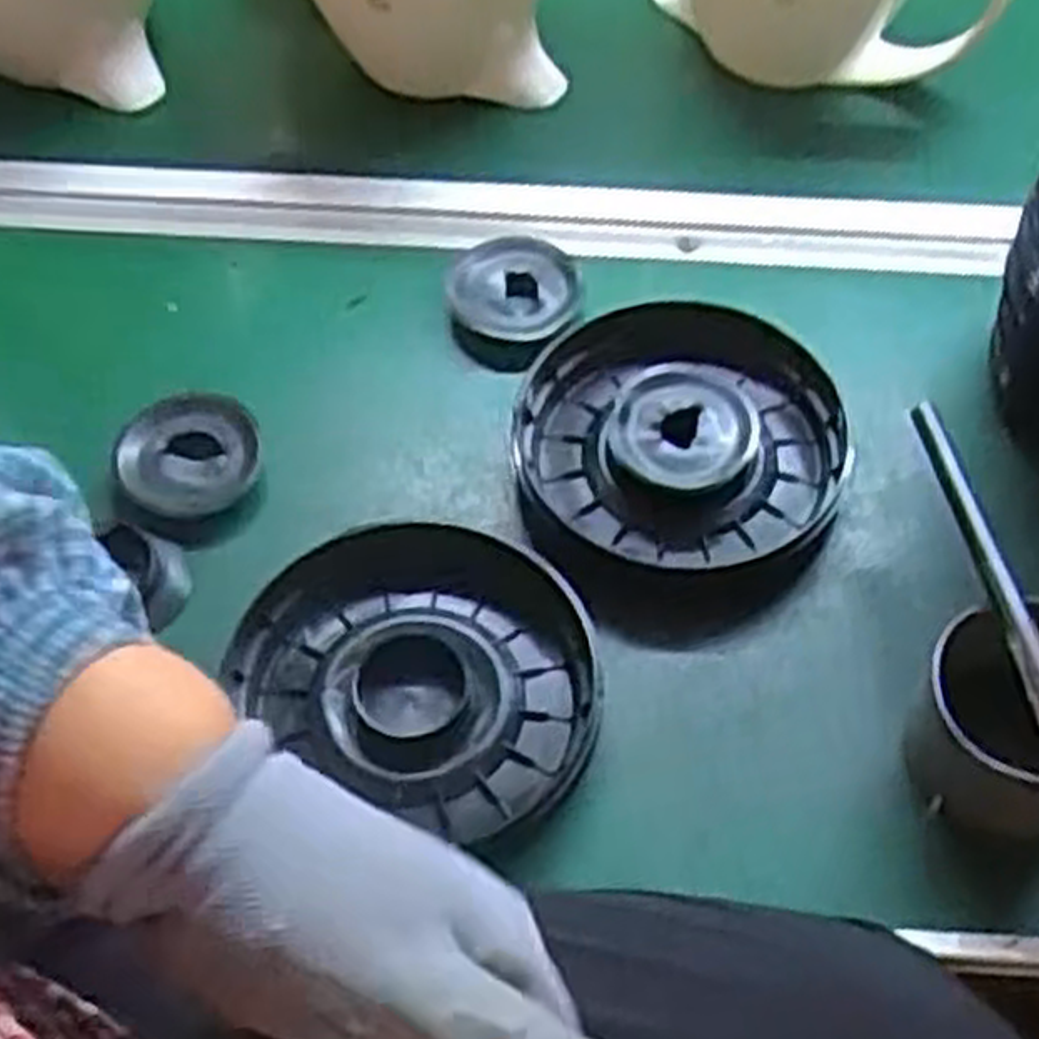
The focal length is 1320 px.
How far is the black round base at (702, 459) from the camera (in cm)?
56.1
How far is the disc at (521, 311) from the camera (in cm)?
59.9
